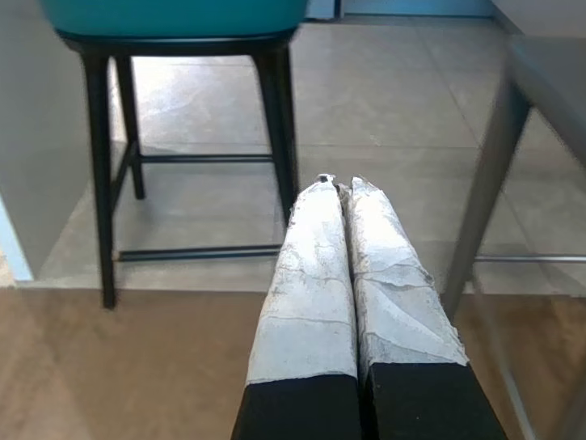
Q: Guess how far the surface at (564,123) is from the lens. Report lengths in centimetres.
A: about 54.1 centimetres
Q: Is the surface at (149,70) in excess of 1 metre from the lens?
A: yes
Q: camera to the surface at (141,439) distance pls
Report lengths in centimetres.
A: about 82.8 centimetres
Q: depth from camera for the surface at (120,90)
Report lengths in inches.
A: about 43.3 inches
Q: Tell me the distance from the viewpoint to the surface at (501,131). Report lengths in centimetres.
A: about 74.2 centimetres
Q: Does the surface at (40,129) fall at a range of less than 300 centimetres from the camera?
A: yes
